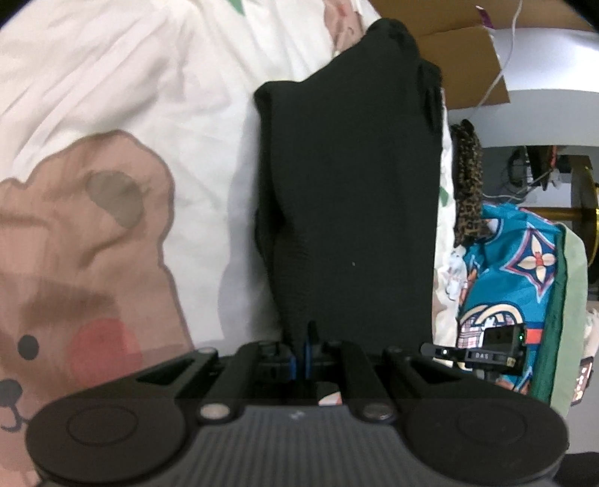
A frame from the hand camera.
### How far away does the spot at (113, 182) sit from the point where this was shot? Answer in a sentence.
That's 0.105 m.

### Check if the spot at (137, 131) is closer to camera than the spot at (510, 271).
Yes.

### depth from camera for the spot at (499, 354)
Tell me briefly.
0.317 m or so.

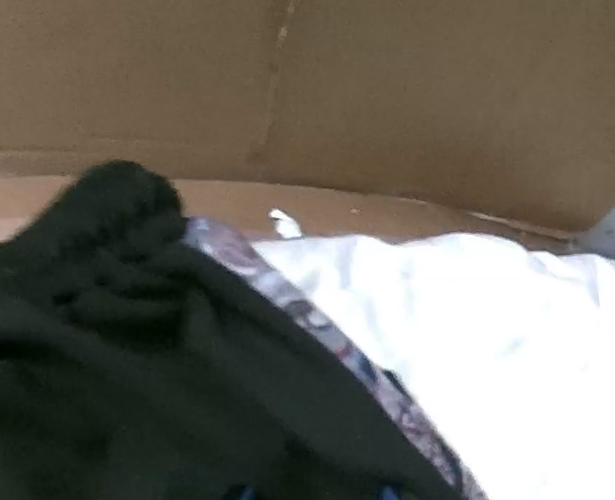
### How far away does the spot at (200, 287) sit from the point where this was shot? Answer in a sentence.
That's 0.186 m.

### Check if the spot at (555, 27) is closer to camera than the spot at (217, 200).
Yes.

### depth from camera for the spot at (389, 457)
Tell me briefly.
0.155 m or so.

